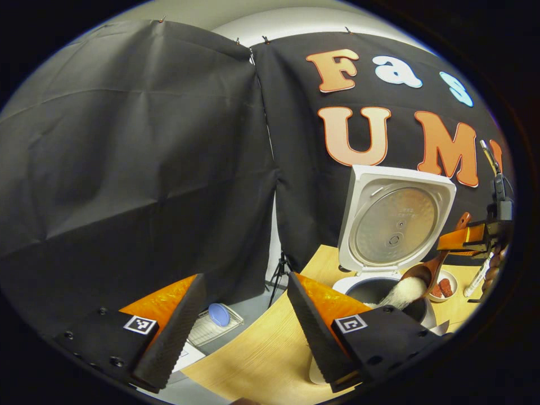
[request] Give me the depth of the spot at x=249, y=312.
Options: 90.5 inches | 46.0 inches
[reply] 46.0 inches
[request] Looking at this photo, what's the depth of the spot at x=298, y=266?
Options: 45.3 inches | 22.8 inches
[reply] 45.3 inches
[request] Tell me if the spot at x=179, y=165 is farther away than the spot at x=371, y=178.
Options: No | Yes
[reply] Yes
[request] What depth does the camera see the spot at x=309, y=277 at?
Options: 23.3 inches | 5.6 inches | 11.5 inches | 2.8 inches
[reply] 23.3 inches
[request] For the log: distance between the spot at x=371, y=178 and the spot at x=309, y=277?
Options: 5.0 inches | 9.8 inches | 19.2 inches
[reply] 19.2 inches
